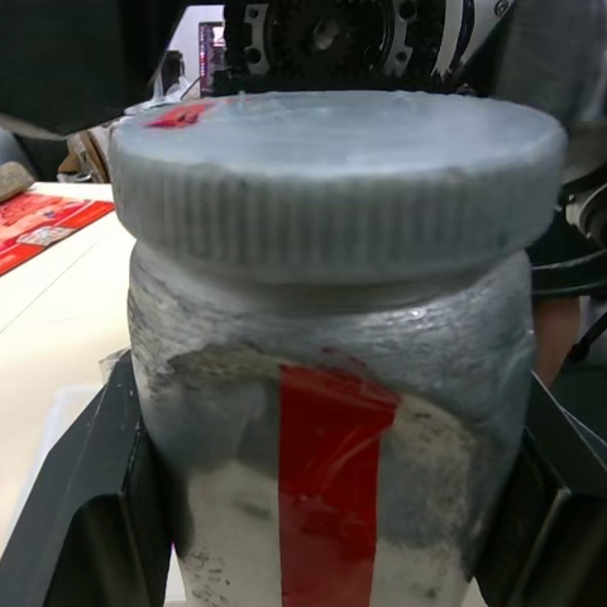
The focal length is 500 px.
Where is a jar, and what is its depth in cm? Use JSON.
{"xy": [330, 319], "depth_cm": 5.2}
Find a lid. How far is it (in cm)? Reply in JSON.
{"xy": [355, 186], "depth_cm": 4.7}
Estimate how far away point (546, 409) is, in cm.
6.8
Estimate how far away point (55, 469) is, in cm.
6.2
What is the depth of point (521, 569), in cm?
6.1
